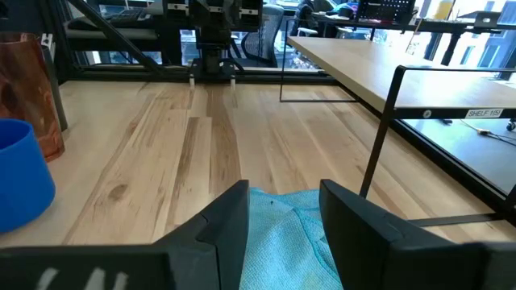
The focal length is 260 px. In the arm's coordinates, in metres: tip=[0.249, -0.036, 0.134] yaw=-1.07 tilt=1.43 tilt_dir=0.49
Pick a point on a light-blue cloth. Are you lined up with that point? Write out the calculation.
Light-blue cloth: pixel (289, 263)
Where the gripper would land if lowered vertically: below the image
Gap right in the image ≈ 0.026 m
Gap up in the image ≈ 0.075 m
Image right, in the arm's axes = (cos(yaw), sin(yaw)) = (cos(-1.07), sin(-1.07)) = (0.480, -0.877)
Image up, in the arm's axes = (-sin(yaw), cos(yaw)) = (0.877, 0.480)
Move = gap right · image right + gap up · image up = 0.026 · (0.480, -0.877) + 0.075 · (0.877, 0.480) = (0.078, 0.013) m
New position = tip + move = (0.249, -0.036) + (0.078, 0.013) = (0.327, -0.023) m
Distance to move = √(0.078² + 0.013²) = 0.079 m
Lined up (within 0.02 m)? 0.079 ≥ 0.02, so no
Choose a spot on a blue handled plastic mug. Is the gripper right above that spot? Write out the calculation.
Blue handled plastic mug: pixel (27, 188)
Where the gripper would land if lowered vertically: below the image
Gap right in the image ≈ -0.233 m
Gap up in the image ≈ 0.114 m
Image right, in the arm's axes = (cos(yaw), sin(yaw)) = (cos(-1.07), sin(-1.07)) = (0.480, -0.877)
Image up, in the arm's axes = (-sin(yaw), cos(yaw)) = (0.877, 0.480)
Move = gap right · image right + gap up · image up = -0.233 · (0.480, -0.877) + 0.114 · (0.877, 0.480) = (-0.012, 0.259) m
New position = tip + move = (0.249, -0.036) + (-0.012, 0.259) = (0.237, 0.223) m
Distance to move = √((-0.012)² + 0.259²) = 0.259 m
Lined up (within 0.02 m)? 0.259 ≥ 0.02, so no
